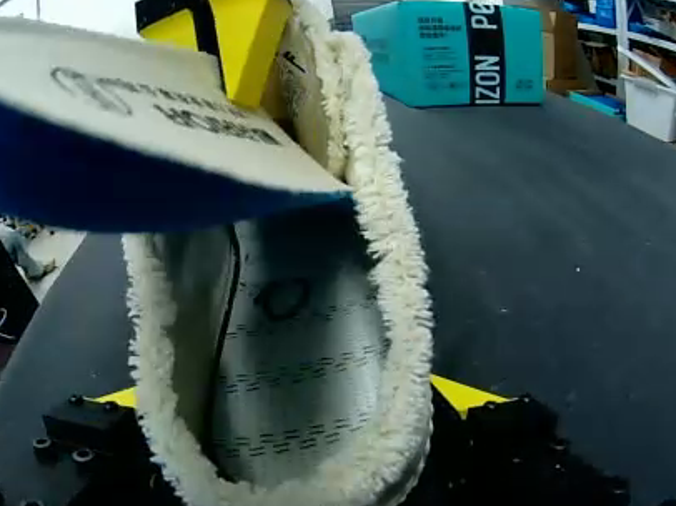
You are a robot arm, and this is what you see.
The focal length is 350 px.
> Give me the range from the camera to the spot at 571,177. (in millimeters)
237
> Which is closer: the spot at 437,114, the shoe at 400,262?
shoe at 400,262
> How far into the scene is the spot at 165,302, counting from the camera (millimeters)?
82
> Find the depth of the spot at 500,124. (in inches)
14.0
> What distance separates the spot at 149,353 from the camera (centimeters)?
7.4
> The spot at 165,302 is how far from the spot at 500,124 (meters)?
0.396
